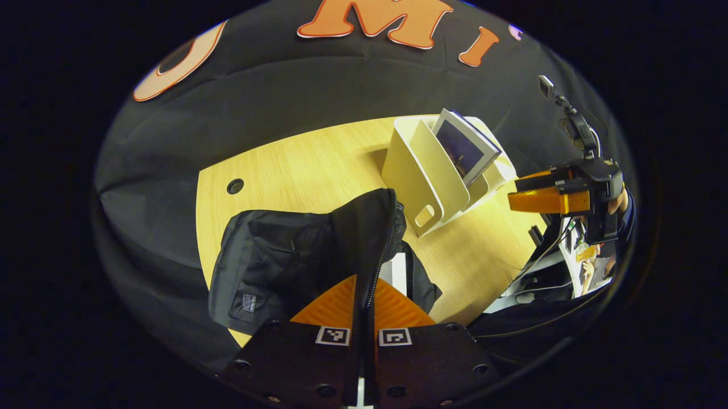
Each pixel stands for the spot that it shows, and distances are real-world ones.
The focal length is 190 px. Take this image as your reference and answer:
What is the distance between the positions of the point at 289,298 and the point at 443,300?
0.341 m

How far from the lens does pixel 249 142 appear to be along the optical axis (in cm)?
46.5

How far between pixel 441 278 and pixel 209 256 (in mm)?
590

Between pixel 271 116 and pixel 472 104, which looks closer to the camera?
pixel 271 116

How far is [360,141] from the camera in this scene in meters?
0.575

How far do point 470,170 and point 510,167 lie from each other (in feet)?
0.855

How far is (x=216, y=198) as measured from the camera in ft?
1.370

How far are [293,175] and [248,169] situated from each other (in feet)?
0.529

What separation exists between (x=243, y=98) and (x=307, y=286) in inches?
20.46

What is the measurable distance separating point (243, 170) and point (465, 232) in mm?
698

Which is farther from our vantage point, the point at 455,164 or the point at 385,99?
the point at 385,99

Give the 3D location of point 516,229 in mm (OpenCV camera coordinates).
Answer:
(569, 86, 487)

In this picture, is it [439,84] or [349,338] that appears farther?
[439,84]

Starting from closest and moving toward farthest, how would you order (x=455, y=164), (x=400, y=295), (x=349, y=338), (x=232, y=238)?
1. (x=349, y=338)
2. (x=400, y=295)
3. (x=232, y=238)
4. (x=455, y=164)

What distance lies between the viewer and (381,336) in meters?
0.062

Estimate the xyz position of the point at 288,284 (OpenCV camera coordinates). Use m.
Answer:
(-0.138, 0.160, 0.295)

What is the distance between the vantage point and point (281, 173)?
1.572 feet

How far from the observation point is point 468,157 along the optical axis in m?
0.335

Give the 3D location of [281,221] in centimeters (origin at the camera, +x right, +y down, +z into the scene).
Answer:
(-16.7, 3.0, 35.1)

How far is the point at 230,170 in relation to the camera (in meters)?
0.468

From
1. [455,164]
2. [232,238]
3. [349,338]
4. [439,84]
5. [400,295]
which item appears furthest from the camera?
[439,84]

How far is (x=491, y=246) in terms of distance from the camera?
1.446 feet

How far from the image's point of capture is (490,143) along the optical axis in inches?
11.02
